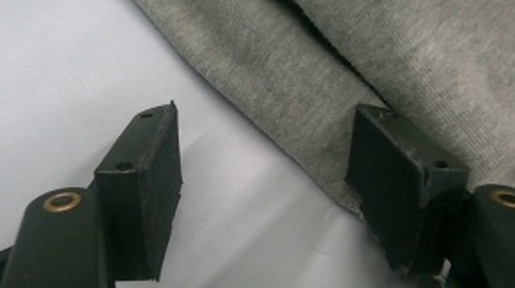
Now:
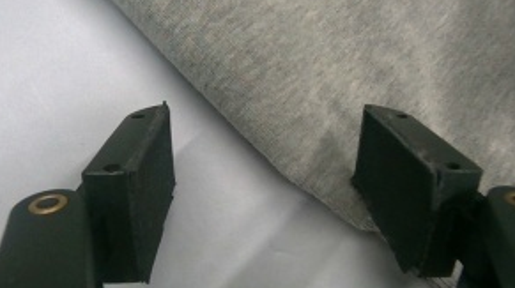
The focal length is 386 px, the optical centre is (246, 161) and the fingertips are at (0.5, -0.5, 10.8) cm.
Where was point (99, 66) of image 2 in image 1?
[112, 61]
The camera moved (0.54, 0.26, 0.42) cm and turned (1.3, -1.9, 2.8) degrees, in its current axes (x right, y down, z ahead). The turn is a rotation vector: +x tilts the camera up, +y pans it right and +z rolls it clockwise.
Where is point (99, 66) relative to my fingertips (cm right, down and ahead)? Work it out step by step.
Same point in image 1: (112, 61)
Lens distortion: small
Corrected for the turn = (112, 61) rotated by (-1.3, 1.9, -2.8) degrees = (122, 78)
Disparity in x = 122 - 99 = 23 px
Pixels from centre = 122 - 246 = -124 px
Depth = (focal length * move right - pixels from centre * move ahead) / disparity = (386 * 0.54 - (-124) * 0.42) / 23 = (208.44 - (-52.08)) / 23 = 260.52 / 23 = 11.3 cm
Right of the camera = (x - centre x) * depth / focal length = (99 - 246) * 11.3 / 386 = -4.3 cm
Down from the camera = (y - centre y) * depth / focal length = (66 - 161) * 11.3 / 386 = -2.8 cm
Offset = (right, down, depth) - fingertips = (-4.3, -2.8, 11.3) - (0.5, -0.5, 10.8) = (-4.8, -2.3, 0.5) cm
Between the fingers? no
